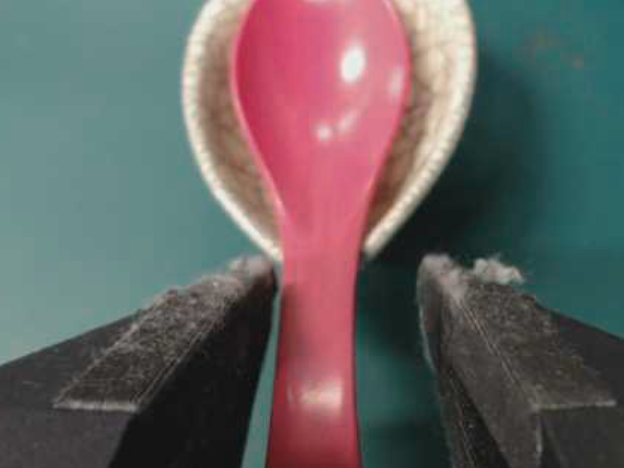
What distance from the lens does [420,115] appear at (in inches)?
7.88

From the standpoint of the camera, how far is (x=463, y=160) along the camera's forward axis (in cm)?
21.6

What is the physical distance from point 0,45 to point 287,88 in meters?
0.094

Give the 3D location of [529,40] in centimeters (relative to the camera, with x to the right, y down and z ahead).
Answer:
(5.3, -4.7, 23.4)

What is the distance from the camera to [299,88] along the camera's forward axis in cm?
20.7

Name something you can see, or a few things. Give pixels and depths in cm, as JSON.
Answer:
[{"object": "spoon", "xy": [315, 178], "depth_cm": 19.3}]

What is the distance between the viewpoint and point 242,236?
0.696ft

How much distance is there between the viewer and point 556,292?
0.632 ft

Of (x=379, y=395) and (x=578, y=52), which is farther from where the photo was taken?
(x=578, y=52)

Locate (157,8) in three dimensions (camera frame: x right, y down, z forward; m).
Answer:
(-0.041, -0.060, 0.259)

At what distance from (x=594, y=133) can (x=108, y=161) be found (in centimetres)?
11.2

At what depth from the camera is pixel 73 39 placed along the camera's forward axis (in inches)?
10.09

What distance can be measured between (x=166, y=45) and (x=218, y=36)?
0.043 m

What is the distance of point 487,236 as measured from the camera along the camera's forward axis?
0.666ft

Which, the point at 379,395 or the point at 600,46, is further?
the point at 600,46

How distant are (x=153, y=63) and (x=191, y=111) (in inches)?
2.17

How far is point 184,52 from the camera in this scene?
24.8 cm
